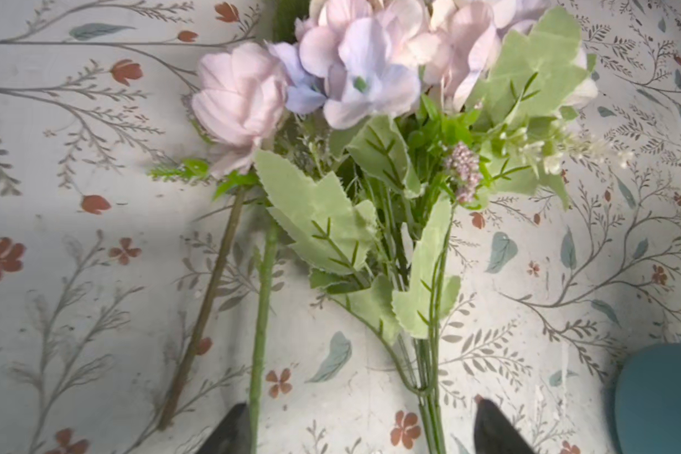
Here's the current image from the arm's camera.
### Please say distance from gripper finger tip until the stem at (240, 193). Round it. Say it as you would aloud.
Five inches

